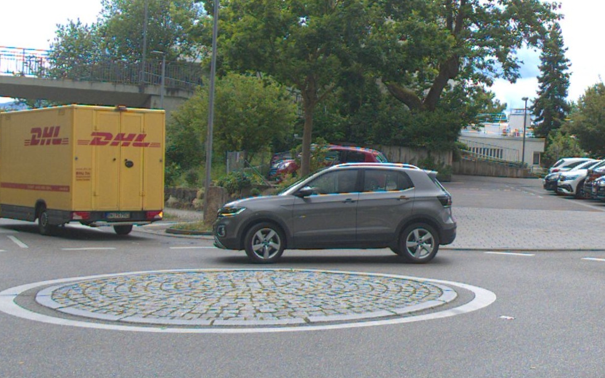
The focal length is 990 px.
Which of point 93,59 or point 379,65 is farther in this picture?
point 93,59

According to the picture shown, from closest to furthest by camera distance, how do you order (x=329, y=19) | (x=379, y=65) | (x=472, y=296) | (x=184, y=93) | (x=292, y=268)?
(x=472, y=296)
(x=292, y=268)
(x=329, y=19)
(x=379, y=65)
(x=184, y=93)

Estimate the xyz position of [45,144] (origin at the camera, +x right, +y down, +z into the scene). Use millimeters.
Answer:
(-5537, -917, 22254)

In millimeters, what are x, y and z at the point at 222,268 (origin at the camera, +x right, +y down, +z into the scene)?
(-1182, 1135, 15103)

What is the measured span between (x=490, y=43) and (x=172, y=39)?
18725 millimetres

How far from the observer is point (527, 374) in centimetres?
739

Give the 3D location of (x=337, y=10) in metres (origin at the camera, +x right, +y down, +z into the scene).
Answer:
(1.07, -5.21, 30.27)

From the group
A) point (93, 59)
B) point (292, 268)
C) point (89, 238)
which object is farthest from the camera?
point (93, 59)

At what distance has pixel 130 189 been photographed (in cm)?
2134

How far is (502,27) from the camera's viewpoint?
181 ft

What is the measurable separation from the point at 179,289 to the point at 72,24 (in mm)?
47684

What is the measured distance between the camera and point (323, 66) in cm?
2772

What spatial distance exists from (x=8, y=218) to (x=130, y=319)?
15.2 m

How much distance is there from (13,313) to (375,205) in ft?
23.6

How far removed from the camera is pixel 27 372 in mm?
7557

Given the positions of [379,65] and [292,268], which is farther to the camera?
[379,65]

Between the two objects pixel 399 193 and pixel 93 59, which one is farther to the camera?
pixel 93 59

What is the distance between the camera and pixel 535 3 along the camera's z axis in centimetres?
5139

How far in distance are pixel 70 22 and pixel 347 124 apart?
57.9 ft

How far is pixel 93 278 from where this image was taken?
1392 cm

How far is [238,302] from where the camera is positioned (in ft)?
35.6

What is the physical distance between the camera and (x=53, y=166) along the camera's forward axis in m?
21.9

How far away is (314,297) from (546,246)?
29.5 ft
